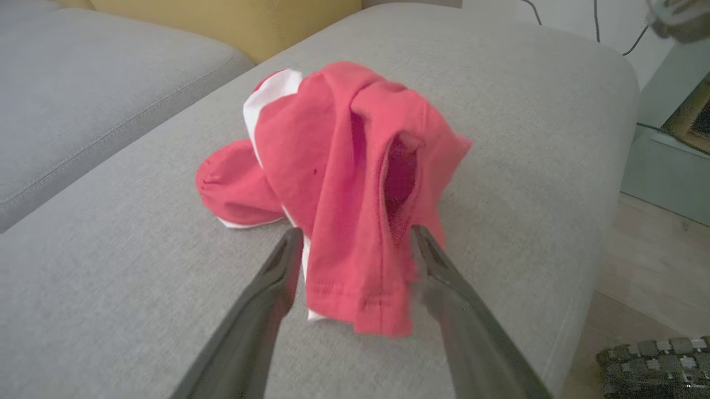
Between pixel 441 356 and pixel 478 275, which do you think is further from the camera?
pixel 478 275

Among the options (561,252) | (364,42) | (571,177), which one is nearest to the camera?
(561,252)

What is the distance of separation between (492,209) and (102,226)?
347 mm

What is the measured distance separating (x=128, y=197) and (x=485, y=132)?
0.362 m

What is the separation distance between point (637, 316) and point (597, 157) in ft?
1.466

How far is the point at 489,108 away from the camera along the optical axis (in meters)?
0.297

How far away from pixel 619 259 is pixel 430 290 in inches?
28.55

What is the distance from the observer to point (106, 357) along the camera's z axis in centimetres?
17.2

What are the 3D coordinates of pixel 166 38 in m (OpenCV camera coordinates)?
(-0.420, -0.387, 0.581)

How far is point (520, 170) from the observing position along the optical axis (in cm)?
25.0

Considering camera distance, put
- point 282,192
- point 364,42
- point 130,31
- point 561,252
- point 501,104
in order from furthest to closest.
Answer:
point 130,31
point 364,42
point 501,104
point 561,252
point 282,192

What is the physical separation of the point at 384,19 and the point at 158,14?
2.240ft

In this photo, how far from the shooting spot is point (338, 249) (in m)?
0.131

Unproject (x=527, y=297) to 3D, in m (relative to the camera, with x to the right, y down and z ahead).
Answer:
(0.125, 0.063, 0.194)

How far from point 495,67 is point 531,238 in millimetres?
249

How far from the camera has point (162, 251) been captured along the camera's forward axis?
0.215 m

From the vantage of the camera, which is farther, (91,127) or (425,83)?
(91,127)

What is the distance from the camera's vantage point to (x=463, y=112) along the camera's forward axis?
0.958 ft

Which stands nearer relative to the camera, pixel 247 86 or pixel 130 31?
pixel 247 86

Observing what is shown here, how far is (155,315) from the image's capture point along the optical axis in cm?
18.6

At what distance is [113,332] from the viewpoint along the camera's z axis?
18.1 cm

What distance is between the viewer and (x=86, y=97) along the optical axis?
17.32 inches

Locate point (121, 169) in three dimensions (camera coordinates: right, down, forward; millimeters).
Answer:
(-260, -48, 294)
